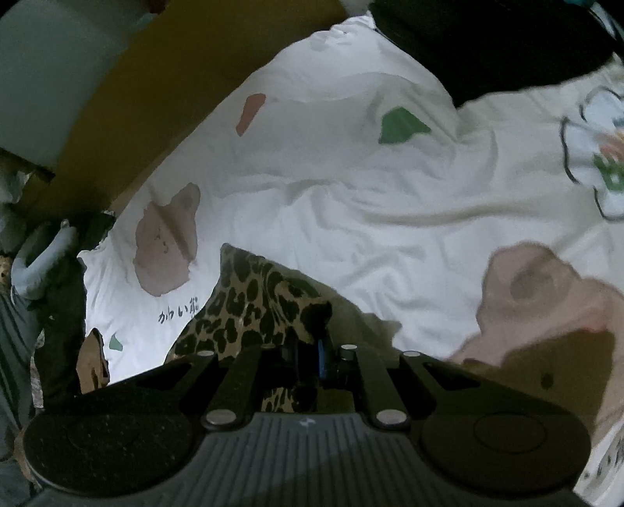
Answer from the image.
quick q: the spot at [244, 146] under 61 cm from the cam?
Yes.
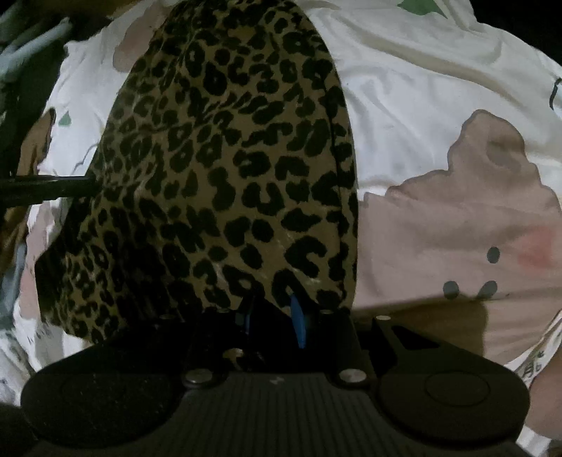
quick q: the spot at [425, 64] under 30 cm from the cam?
Yes.
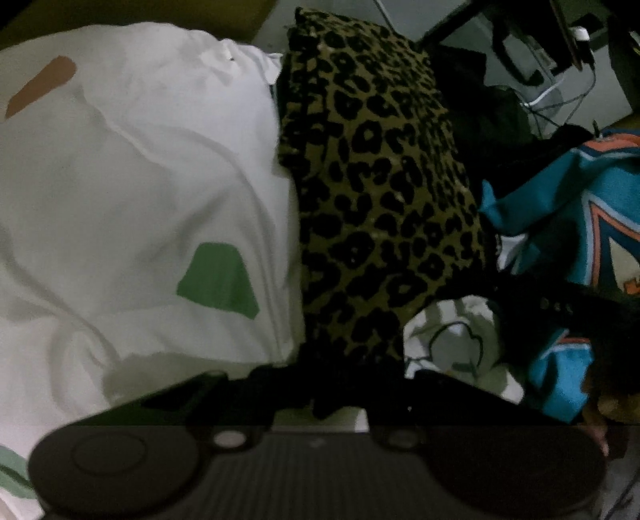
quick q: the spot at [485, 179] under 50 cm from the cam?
Yes.
